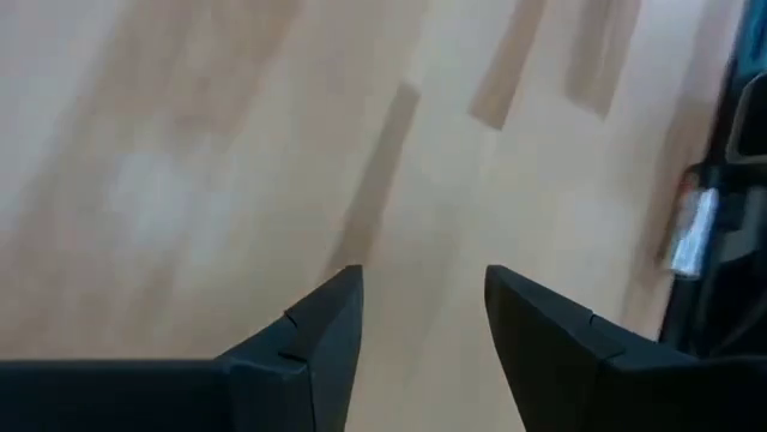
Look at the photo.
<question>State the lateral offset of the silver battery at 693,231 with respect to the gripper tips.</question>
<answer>11.7 cm to the right</answer>
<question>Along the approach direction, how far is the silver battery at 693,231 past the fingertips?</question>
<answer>about 5.2 cm</answer>
